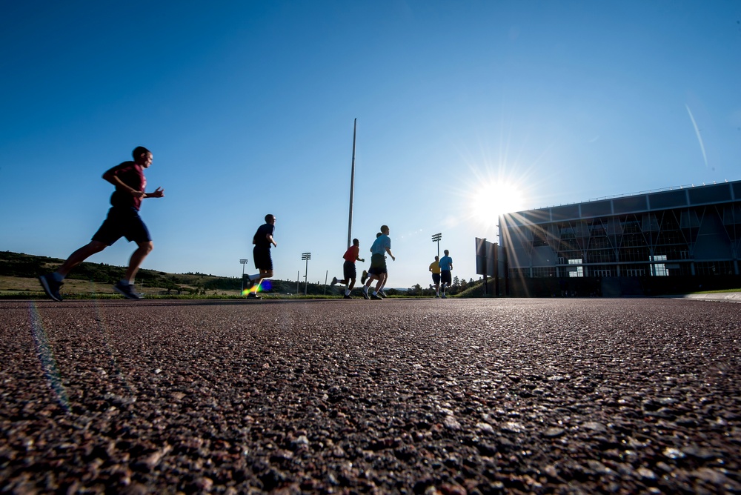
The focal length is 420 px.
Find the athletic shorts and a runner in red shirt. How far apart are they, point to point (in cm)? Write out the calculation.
Athletic shorts: pixel (122, 227), depth ≈ 485.7 cm
Runner in red shirt: pixel (115, 226), depth ≈ 481.6 cm
Offset in the image plane ≈ 5.2 cm
Depth offset = 485.7 − 481.6 = 4.1 cm
Straight-line distance = √(offset in the image plane² + depth offset²) = √(5.2² + 4.1²) = 6.6 cm
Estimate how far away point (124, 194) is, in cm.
486.4
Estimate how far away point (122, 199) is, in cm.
486.4
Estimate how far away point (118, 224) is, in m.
4.83
